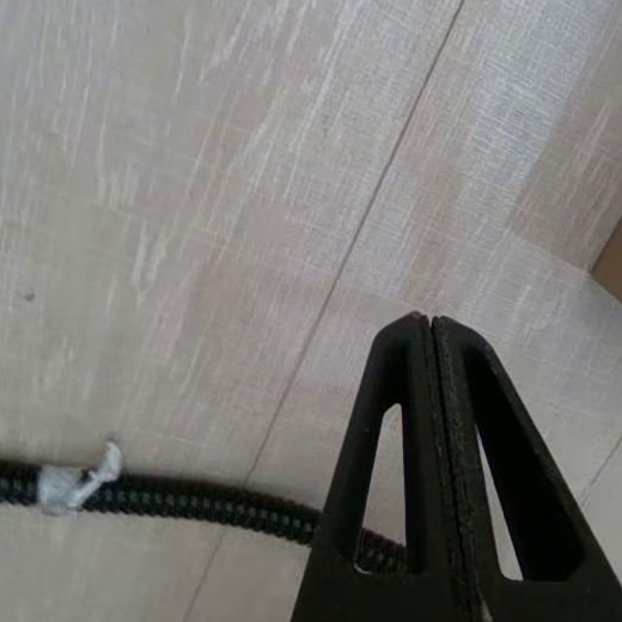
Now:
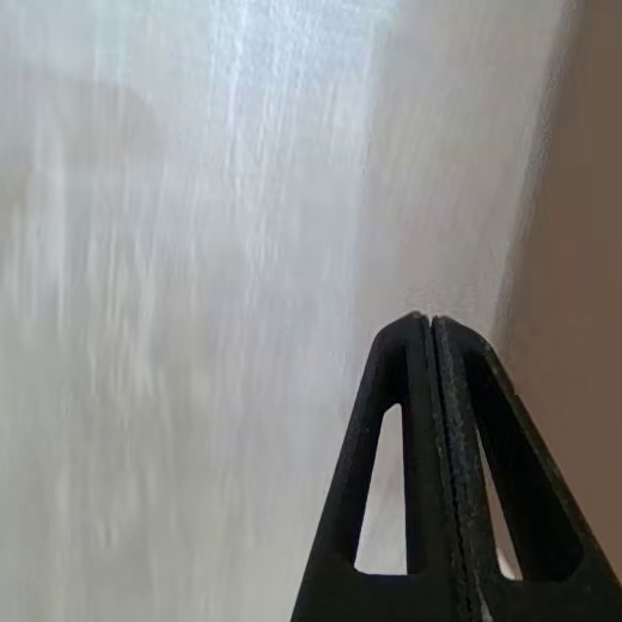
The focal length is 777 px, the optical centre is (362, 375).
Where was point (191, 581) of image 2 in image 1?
[586, 388]
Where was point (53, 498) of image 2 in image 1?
[558, 296]
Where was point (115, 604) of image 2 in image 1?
[548, 382]
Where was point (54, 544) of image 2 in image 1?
[544, 326]
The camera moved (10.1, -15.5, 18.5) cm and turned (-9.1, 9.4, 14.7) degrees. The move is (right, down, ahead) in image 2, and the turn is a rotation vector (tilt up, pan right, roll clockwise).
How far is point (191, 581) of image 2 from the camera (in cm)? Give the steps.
Match in image 1: (586, 388)
Lens distortion: small
With the camera's turn undone = (586, 388) rotated by (9.1, -9.4, -14.7) degrees = (437, 226)
Parallax in y = 226 - 581 = -355 px
Pixels from centre = 226 - 375 = -149 px
Depth = (focal length * move down - pixels from centre * move ahead) / parallax = (777 * (-15.5) - (-149) * 18.5) / (-355) = (-12043.5 - (-2756.5)) / (-355) = -9287 / (-355) = 26.2 cm
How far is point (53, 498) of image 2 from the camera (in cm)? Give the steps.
Match in image 1: (558, 296)
Lens distortion: small
With the camera's turn undone = (558, 296) rotated by (9.1, -9.4, -14.7) degrees = (390, 141)
Parallax in y = 141 - 498 = -357 px
Pixels from centre = 141 - 375 = -234 px
Depth = (focal length * move down - pixels from centre * move ahead) / parallax = (777 * (-15.5) - (-234) * 18.5) / (-357) = (-12043.5 - (-4329)) / (-357) = -7714.5 / (-357) = 21.6 cm
